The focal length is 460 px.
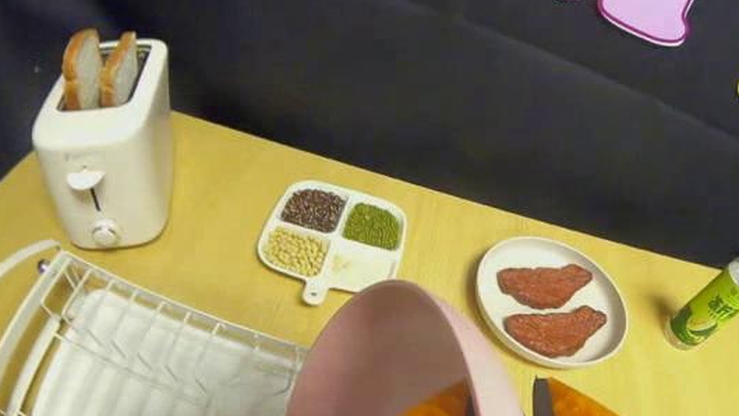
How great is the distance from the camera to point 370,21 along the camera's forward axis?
0.552 metres

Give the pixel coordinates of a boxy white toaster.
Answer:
(105, 157)

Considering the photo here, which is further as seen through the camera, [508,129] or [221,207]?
[508,129]

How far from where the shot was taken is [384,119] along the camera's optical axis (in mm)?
651

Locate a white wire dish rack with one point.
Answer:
[105,394]

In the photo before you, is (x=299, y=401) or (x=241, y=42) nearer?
(x=299, y=401)

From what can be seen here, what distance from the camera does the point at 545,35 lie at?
1.742 feet

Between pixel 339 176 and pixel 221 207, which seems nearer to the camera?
pixel 221 207

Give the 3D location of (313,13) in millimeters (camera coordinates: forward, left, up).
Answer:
(552, 92, 285)

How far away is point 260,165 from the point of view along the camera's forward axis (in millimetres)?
603

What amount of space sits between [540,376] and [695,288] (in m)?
0.353

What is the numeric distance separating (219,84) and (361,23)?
239 millimetres

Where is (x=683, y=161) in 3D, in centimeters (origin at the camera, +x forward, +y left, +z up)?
(63.2, -52.1, 9.3)

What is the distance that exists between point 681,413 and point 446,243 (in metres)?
0.377

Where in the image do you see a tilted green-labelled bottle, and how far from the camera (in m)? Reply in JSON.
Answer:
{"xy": [724, 295], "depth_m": 0.405}

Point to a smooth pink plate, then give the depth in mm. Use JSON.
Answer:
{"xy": [375, 366], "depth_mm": 229}

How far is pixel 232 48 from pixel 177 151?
0.578 ft

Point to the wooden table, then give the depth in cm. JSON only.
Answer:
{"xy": [451, 242], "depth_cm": 56.1}

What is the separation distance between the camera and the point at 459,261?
536 millimetres

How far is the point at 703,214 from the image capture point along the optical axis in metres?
0.709

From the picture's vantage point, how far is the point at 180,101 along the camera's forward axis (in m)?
0.671

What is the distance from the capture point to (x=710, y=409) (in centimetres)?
39.0
